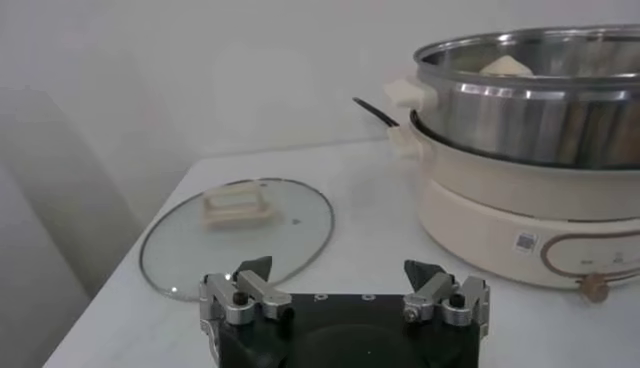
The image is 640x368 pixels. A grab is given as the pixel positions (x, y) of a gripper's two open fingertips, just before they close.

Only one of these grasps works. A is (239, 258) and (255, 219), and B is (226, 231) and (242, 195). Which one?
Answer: B

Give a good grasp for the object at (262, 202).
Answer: [[256, 227], [268, 195]]

